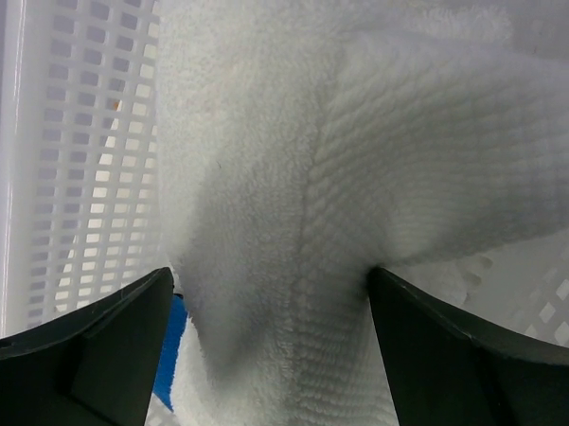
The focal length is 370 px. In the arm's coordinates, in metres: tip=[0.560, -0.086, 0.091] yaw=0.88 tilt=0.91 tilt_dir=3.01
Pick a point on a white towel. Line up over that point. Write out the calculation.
White towel: at (343, 137)
Where the gripper would land: (270, 277)
Offset right in the picture ≈ 0.035 m
Offset up in the picture ≈ 0.052 m
Picture right, in the arm's axes = (cos(yaw), sin(yaw)) = (cos(0.88), sin(0.88)) = (0.637, 0.771)
Picture up, in the arm's axes = (-sin(yaw), cos(yaw)) = (-0.771, 0.637)
Move = offset right · picture right + offset up · picture up = 0.035 · (0.637, 0.771) + 0.052 · (-0.771, 0.637) = (-0.018, 0.060) m
Target = tip + move = (0.560, -0.086) + (-0.018, 0.060) = (0.542, -0.026) m
Distance to move = √((-0.018)² + 0.060²) = 0.063 m
Already lined up (within 0.02 m)? 0.063 ≥ 0.02, so no
